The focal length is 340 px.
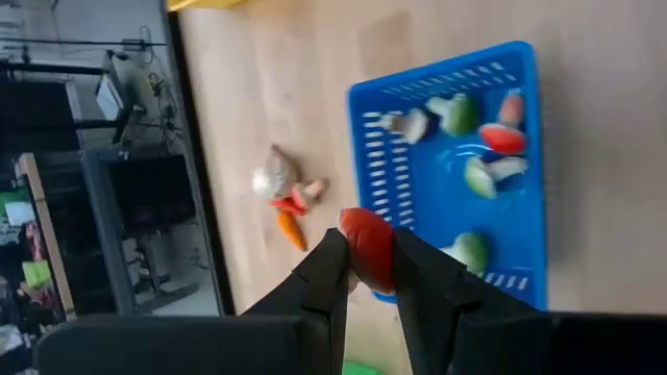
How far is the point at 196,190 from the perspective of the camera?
503 millimetres

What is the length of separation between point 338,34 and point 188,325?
0.978 ft

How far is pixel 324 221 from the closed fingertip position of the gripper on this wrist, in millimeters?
240

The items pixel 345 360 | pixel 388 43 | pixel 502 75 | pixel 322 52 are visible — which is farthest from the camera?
pixel 345 360

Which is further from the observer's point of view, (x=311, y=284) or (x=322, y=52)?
(x=322, y=52)

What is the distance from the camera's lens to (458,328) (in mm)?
57

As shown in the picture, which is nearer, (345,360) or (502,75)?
(502,75)

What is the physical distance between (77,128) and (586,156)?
3564mm

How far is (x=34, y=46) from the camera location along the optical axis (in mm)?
3101

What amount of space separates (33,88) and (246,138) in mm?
3495

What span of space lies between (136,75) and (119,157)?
914 millimetres

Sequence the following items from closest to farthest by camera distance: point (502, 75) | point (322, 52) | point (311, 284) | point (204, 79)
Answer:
point (311, 284), point (502, 75), point (322, 52), point (204, 79)

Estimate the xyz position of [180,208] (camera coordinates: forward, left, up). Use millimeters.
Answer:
(2509, 1159, -132)

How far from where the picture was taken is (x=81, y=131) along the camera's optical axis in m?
2.83

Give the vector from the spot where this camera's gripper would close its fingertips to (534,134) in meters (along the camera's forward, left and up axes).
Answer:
(0.048, -0.083, 0.046)

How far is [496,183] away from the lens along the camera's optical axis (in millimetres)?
224

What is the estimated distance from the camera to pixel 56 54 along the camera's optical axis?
3.12m

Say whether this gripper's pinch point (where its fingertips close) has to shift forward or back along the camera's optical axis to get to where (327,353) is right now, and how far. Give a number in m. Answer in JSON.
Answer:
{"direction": "back", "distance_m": 0.052}

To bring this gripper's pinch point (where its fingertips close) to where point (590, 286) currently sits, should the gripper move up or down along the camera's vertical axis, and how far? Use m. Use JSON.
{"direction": "down", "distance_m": 0.039}

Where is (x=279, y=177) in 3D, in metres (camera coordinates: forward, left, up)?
(0.336, 0.056, 0.013)

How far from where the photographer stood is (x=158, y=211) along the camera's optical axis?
7.919ft

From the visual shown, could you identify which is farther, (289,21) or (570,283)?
(289,21)

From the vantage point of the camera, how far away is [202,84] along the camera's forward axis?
45.8cm

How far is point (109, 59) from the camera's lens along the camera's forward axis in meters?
3.04

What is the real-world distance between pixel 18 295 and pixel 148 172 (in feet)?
3.60

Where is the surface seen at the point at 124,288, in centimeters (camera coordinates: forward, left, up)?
(239.2, 151.3, -69.3)

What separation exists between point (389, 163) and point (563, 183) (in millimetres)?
110
